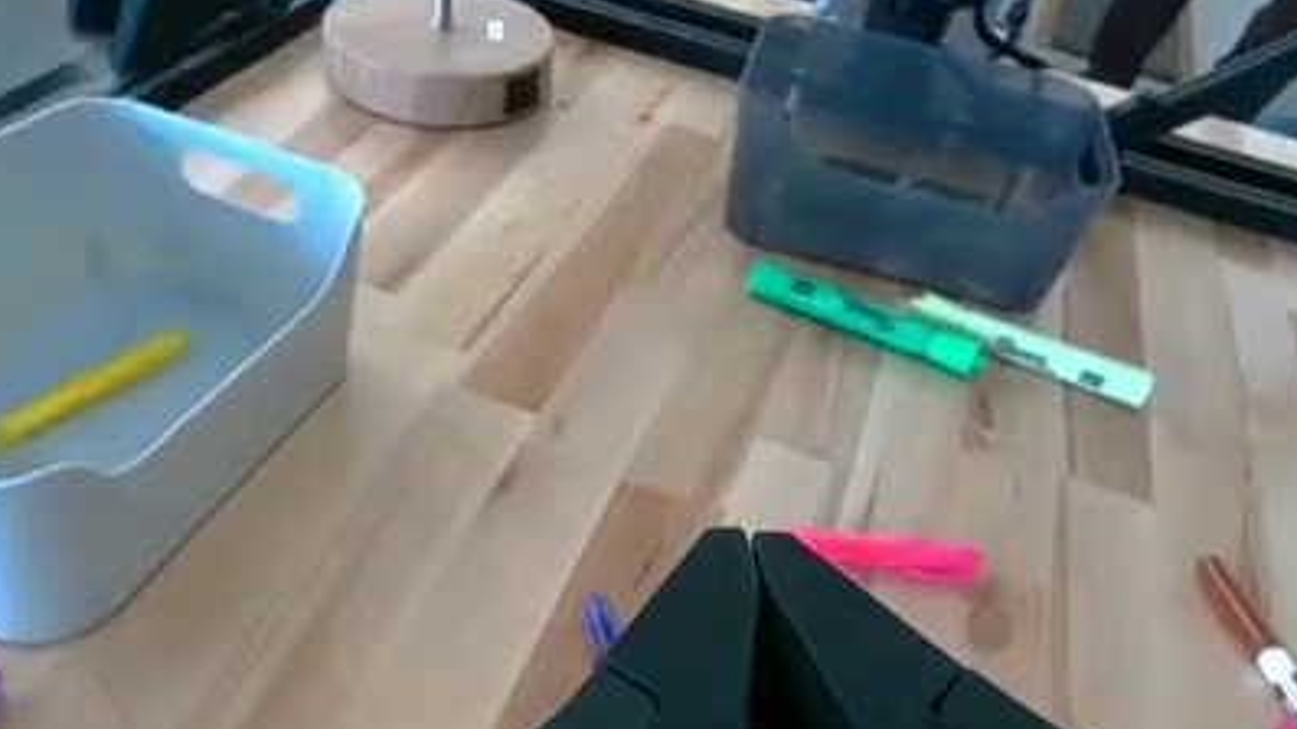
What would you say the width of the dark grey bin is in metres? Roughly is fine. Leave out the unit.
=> 0.18
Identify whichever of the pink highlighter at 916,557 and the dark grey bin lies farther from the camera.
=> dark grey bin
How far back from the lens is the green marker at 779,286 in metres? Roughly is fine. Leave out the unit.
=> 0.53
